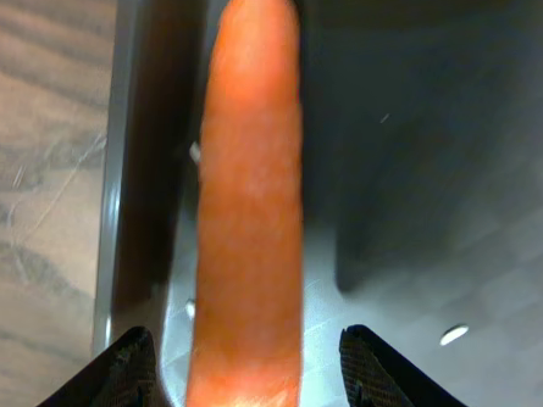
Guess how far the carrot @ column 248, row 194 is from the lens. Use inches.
3.1 inches
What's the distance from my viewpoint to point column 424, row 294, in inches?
4.3 inches
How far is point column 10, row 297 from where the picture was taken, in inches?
4.5 inches
